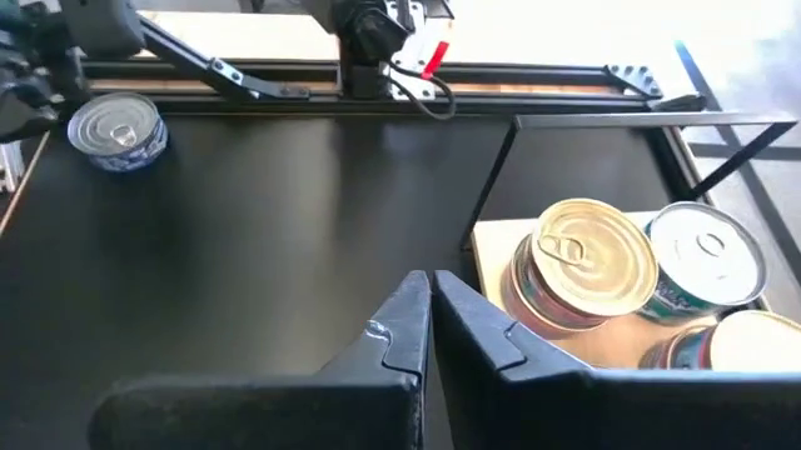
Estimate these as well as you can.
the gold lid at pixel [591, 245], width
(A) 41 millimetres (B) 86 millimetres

B

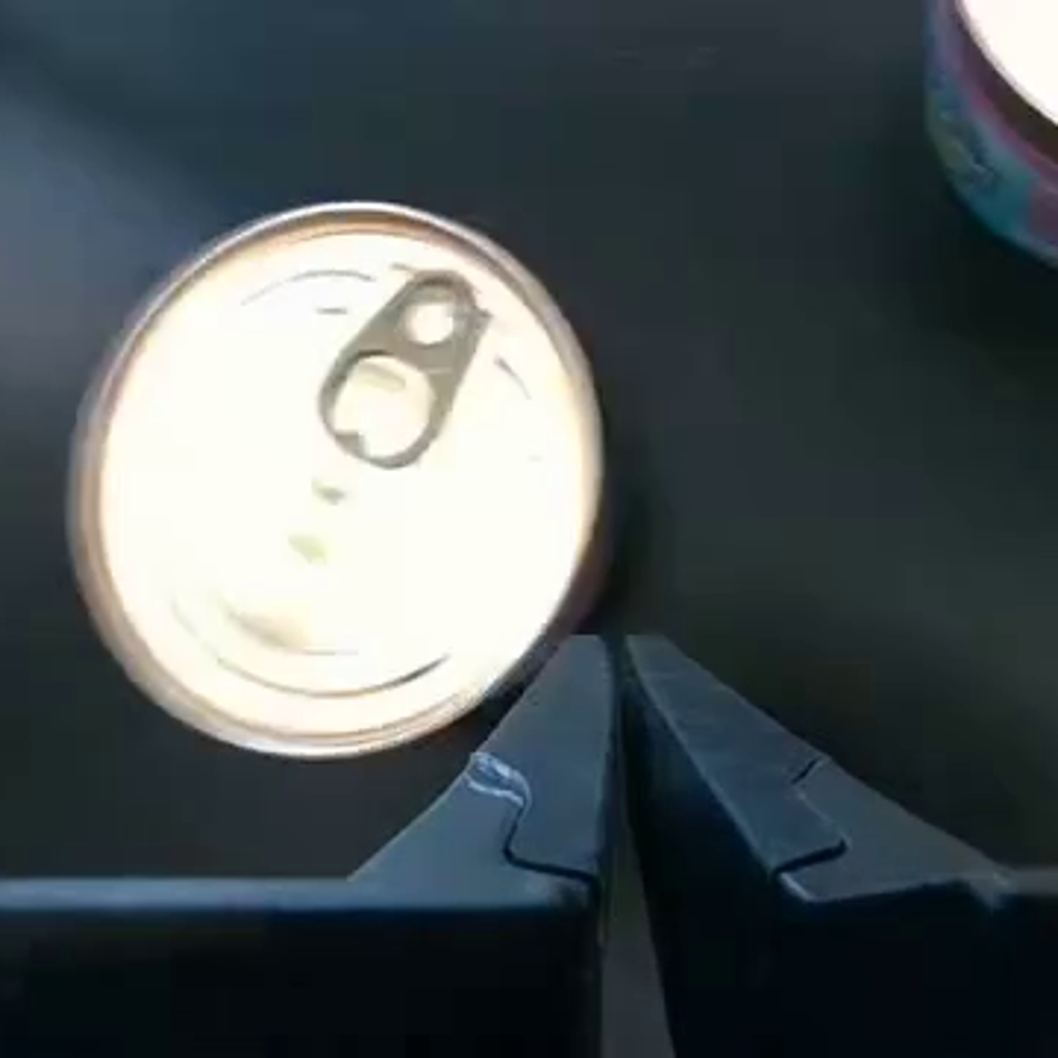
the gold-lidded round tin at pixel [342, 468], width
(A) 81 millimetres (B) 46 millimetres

A

